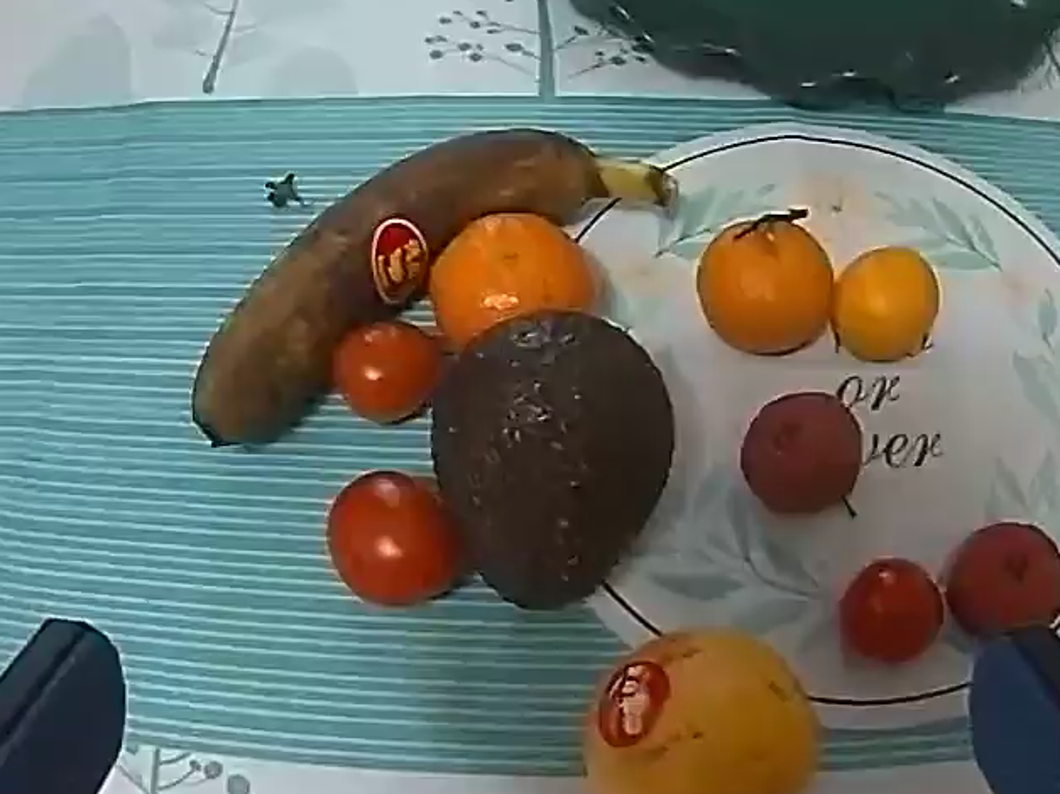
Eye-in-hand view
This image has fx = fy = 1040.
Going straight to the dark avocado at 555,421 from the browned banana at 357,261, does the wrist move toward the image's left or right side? right
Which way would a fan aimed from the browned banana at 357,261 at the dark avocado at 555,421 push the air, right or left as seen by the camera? right
